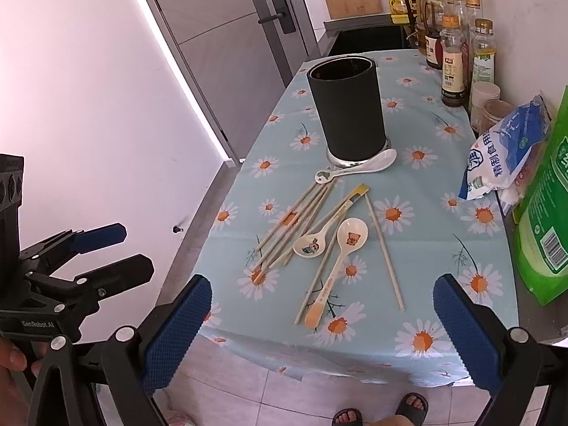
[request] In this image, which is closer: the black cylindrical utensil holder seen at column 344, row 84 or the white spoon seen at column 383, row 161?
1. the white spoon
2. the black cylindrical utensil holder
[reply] 2.
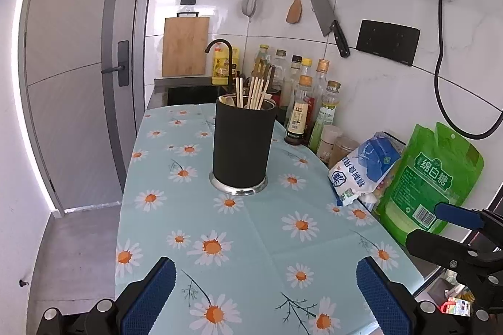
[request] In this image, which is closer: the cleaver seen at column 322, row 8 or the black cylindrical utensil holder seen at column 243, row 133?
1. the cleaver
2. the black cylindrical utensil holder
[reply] 2.
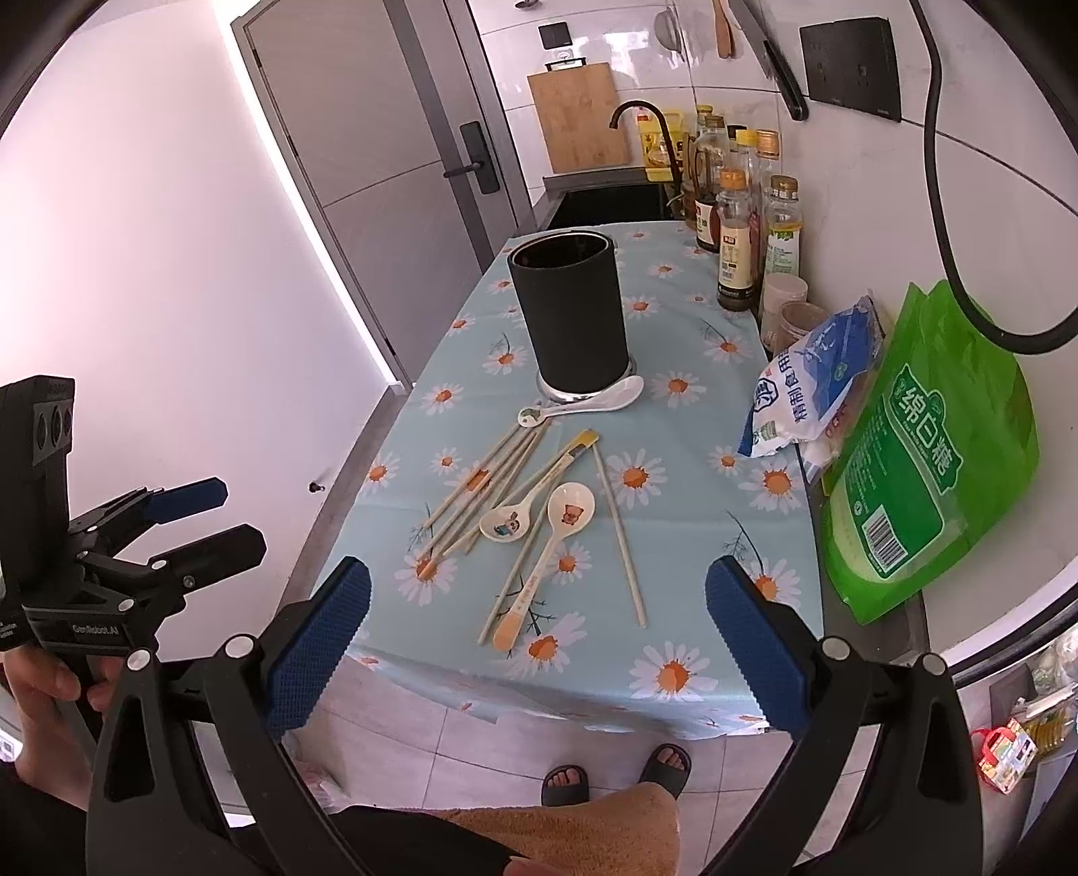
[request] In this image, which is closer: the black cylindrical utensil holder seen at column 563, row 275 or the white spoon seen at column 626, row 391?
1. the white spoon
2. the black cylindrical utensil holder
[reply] 2.
